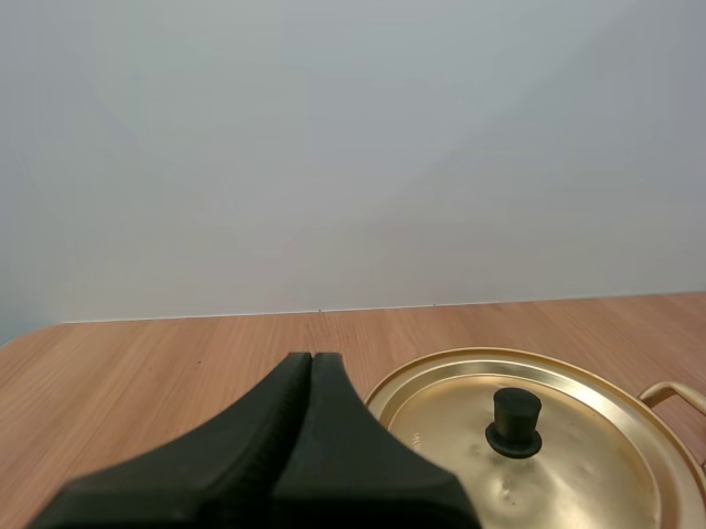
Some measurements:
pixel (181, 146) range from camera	425 millimeters
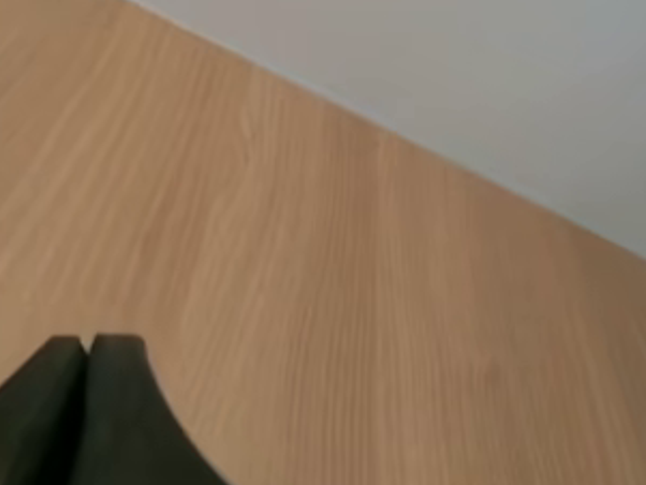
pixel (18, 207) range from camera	307 millimeters
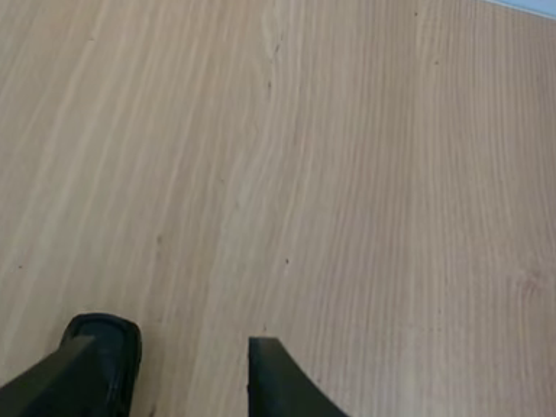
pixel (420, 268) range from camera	247 millimeters
